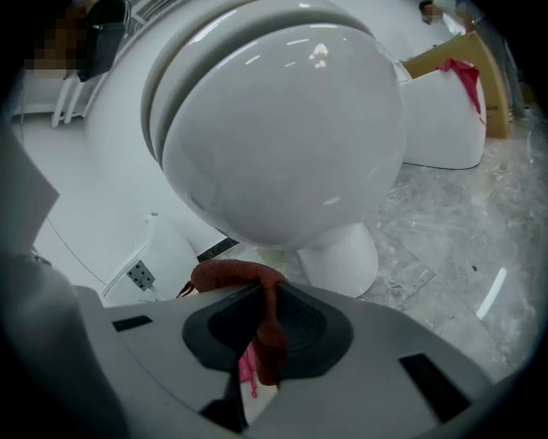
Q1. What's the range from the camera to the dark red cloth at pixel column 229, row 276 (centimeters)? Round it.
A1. 10

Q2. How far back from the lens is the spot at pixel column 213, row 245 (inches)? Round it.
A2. 41

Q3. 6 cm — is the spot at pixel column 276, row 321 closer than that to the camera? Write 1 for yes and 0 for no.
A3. 0

